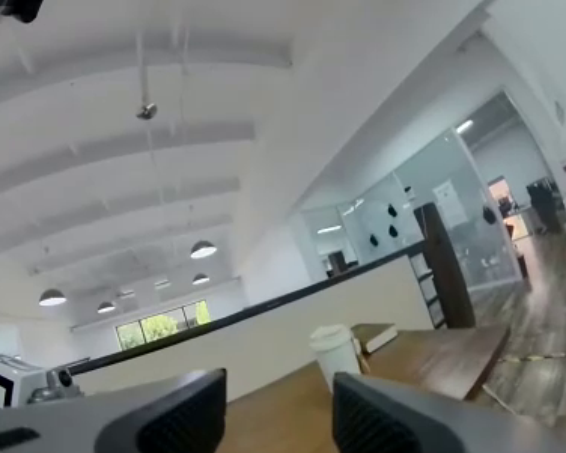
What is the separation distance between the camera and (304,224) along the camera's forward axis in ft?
13.238

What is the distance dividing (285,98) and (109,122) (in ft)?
7.758

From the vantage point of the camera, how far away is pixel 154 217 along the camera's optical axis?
14.715ft

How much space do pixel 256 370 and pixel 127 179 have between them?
13.008ft

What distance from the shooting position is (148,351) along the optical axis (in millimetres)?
622

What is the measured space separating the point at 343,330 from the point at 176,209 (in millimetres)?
4868

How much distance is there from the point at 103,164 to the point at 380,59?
3751 millimetres

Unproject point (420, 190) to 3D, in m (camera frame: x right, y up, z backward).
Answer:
(2.304, 0.658, -3.528)

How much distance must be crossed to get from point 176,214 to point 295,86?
3541 millimetres

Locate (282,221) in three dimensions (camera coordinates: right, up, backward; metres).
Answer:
(-0.012, 0.081, -3.967)

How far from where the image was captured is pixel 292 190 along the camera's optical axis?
10.677ft

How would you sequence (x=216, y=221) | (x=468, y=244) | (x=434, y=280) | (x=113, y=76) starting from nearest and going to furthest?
1. (x=434, y=280)
2. (x=113, y=76)
3. (x=468, y=244)
4. (x=216, y=221)

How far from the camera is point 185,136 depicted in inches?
130.86

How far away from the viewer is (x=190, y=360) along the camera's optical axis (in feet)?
2.156

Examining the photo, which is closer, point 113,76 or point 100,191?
point 113,76

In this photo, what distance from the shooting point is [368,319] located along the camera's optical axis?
38.29 inches

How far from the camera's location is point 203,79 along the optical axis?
257.6 cm

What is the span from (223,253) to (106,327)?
11.829ft

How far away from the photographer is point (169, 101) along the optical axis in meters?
2.671

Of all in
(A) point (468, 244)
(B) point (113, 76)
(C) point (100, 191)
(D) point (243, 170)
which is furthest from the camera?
(D) point (243, 170)

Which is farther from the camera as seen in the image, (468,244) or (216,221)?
(216,221)

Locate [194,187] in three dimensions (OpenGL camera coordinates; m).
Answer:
(-1.784, 0.827, -4.479)

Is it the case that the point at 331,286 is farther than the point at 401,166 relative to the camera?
No
